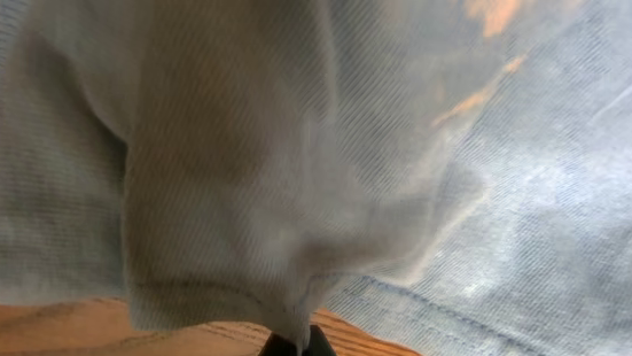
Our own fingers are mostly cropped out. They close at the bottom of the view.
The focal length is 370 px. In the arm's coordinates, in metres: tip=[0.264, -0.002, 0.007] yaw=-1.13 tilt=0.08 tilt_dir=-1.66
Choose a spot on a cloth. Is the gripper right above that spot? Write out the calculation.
Cloth: pixel (247, 160)
Going straight down, the gripper lands at: (294, 309)
Error right in the image ≈ -0.010 m
Error up in the image ≈ 0.044 m
Image right, in the arm's axes = (cos(yaw), sin(yaw)) = (cos(-1.13), sin(-1.13)) = (0.427, -0.904)
Image up, in the arm's axes = (-sin(yaw), cos(yaw)) = (0.904, 0.427)
Move = error right · image right + error up · image up = -0.010 · (0.427, -0.904) + 0.044 · (0.904, 0.427) = (0.036, 0.028) m
Target = tip + move = (0.264, -0.002) + (0.036, 0.028) = (0.300, 0.026) m
Distance to move = √(0.036² + 0.028²) = 0.046 m
Lined up (within 0.02 m)? 0.046 ≥ 0.02, so no
